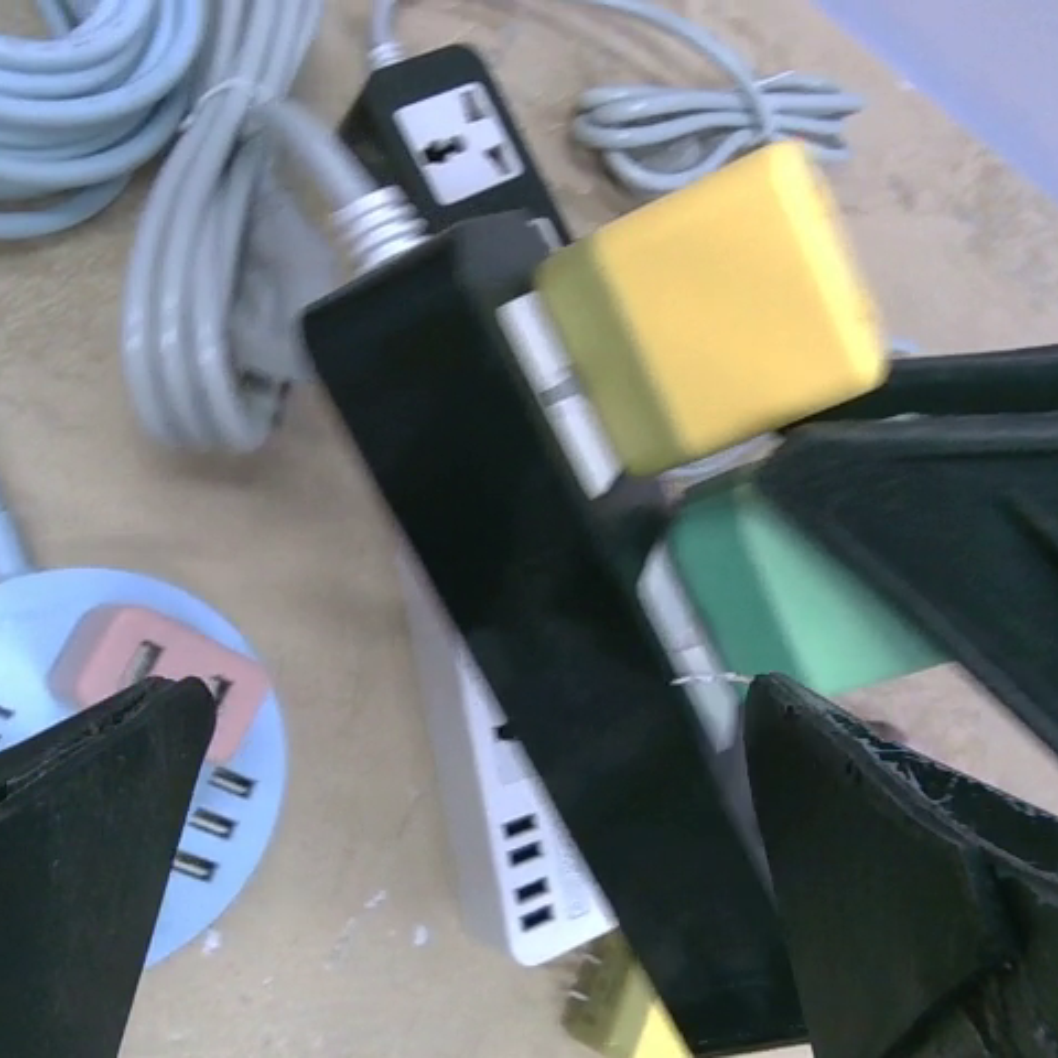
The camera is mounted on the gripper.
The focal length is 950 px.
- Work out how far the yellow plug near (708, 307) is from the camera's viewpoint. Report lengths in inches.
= 5.6
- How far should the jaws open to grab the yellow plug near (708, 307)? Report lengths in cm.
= 4.4
